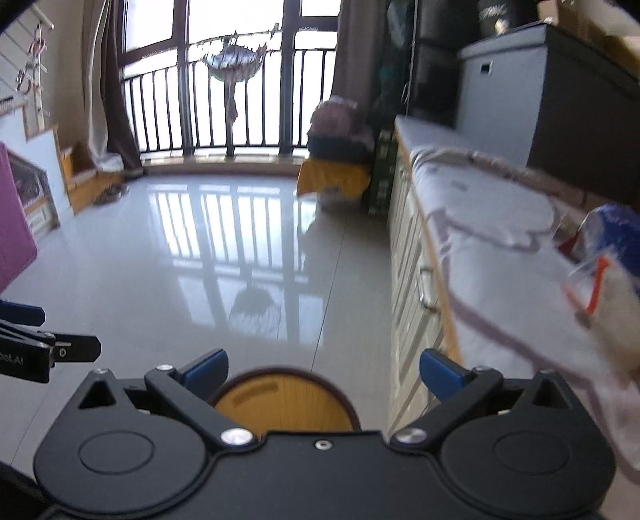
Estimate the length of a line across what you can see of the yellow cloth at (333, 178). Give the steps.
Physical size: about 34.3 cm
Edge pixels: (298, 176), (369, 181)
Apparent size = sqrt((369 - 298)^2 + (181 - 176)^2) = 71 px
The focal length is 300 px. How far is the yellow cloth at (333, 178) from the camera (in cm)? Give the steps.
Distance from the camera = focal length * physical size / apparent size = 300 * 34.3 / 71 = 144.9 cm
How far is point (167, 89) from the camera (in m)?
1.71
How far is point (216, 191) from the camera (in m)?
1.76
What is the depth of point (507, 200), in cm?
36.9
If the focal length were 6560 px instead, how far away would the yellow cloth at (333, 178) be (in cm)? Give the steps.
Distance from the camera = focal length * physical size / apparent size = 6560 * 34.3 / 71 = 3169.1 cm
